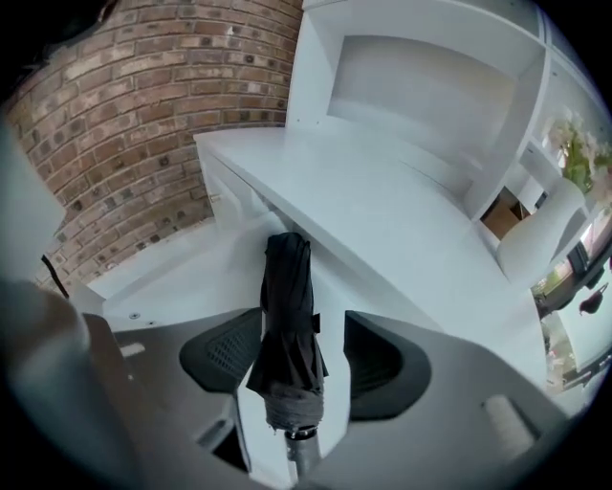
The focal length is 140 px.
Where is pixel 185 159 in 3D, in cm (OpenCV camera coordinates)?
(-45.1, -30.8, 41.2)

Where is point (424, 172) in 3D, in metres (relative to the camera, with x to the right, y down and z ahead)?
(0.433, -0.246, 0.406)

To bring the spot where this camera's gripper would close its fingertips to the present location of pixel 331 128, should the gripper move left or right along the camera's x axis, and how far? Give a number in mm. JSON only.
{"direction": "right", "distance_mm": 132}

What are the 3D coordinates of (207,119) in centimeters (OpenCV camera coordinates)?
(-35.3, -44.2, 37.2)

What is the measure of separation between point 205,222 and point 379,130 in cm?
90.7

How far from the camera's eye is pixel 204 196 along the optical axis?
56.5 centimetres

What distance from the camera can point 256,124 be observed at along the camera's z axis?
1.711 ft

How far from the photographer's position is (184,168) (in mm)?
430

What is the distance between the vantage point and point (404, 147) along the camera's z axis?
1.350 ft

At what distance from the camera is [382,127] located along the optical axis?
18.66 inches

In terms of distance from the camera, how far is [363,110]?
48.0 centimetres

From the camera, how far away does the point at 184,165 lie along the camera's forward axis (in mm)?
422

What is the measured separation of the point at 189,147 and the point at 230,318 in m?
0.637

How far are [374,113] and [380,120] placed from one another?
40mm

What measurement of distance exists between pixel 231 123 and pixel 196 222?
1.557 ft

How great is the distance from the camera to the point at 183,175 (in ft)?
1.450

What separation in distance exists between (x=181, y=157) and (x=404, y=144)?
826 millimetres

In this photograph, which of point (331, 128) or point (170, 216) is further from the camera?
point (331, 128)

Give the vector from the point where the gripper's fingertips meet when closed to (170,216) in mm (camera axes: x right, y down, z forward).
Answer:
(-575, -158, 387)

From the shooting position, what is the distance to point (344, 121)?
51.3 centimetres

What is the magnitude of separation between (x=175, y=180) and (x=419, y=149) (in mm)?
913
